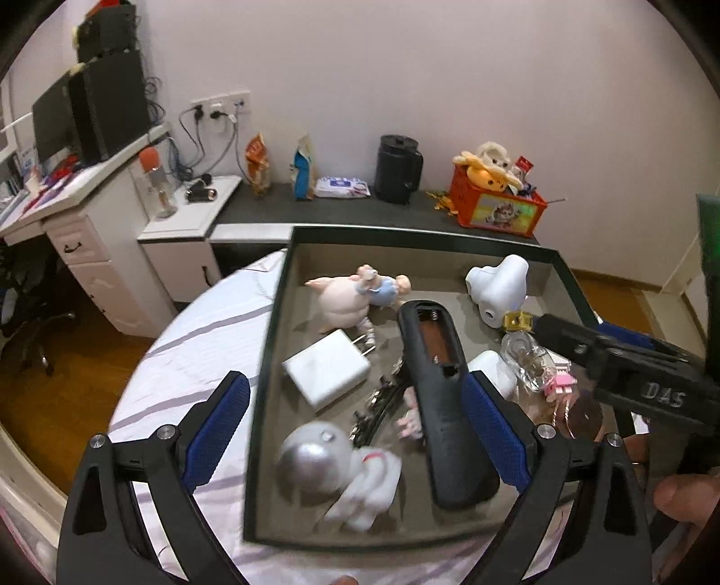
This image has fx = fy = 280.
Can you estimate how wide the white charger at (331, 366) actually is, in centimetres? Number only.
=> 4.9
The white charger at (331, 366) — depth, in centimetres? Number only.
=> 18.4
